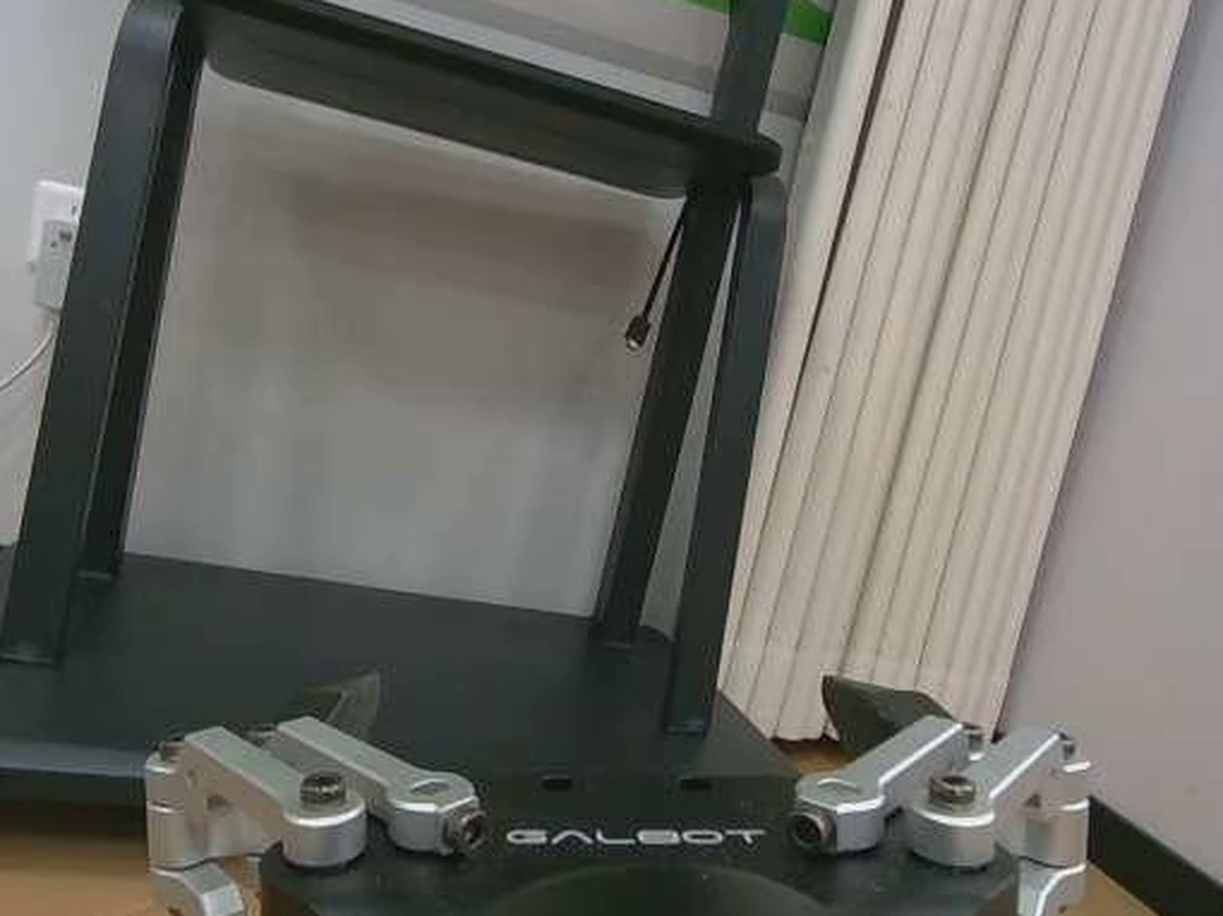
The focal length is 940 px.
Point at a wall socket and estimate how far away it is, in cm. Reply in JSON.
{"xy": [58, 202], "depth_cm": 91.5}
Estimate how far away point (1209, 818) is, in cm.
86.0
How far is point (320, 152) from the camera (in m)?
0.96
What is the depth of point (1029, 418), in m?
1.02
